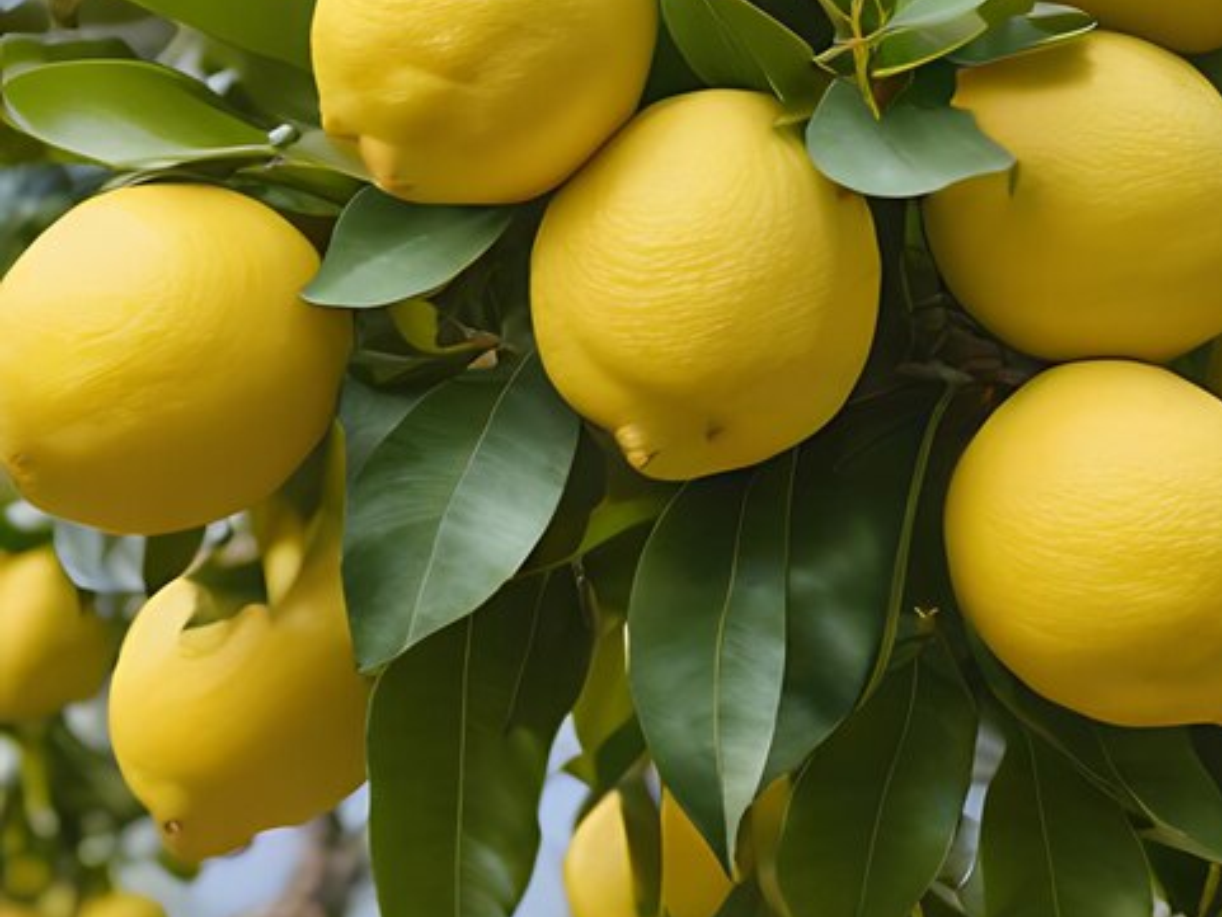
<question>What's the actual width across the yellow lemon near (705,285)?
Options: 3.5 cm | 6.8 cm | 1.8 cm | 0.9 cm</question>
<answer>6.8 cm</answer>
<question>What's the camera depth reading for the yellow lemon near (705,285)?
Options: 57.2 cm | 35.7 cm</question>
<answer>57.2 cm</answer>
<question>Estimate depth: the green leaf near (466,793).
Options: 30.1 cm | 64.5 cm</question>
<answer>64.5 cm</answer>
